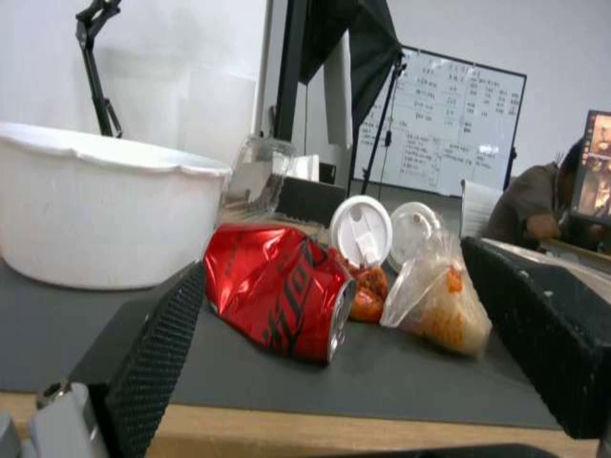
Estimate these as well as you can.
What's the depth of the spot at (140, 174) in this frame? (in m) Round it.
0.24
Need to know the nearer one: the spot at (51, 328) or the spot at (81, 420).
spot at (81, 420)
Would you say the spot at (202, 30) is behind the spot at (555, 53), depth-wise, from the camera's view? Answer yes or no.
no
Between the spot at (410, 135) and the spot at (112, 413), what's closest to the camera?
spot at (112, 413)
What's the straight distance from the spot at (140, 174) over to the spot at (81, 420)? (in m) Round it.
0.21
